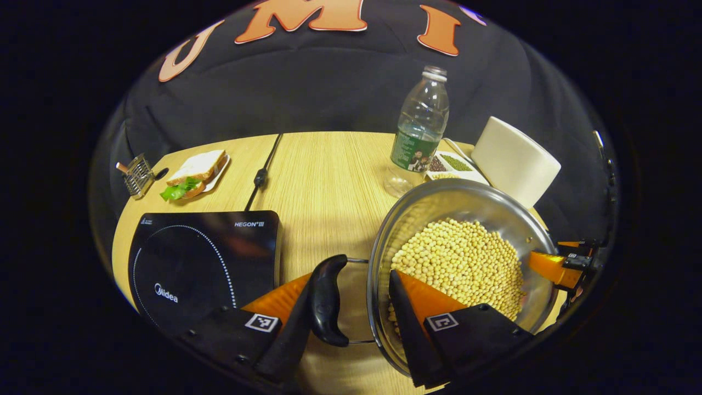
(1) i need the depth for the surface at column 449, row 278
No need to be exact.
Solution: Somewhere near 6 inches.
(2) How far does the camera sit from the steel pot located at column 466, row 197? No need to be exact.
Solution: Depth: 8 inches.
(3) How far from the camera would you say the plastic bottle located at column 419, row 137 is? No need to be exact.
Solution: Somewhere near 8 inches.
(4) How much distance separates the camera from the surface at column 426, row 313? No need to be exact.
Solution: The surface at column 426, row 313 sits about 3 inches away.
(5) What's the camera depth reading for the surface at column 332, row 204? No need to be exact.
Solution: It's roughly 10 inches from the lens.
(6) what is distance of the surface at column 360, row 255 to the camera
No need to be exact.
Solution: The surface at column 360, row 255 sits about 8 inches away.
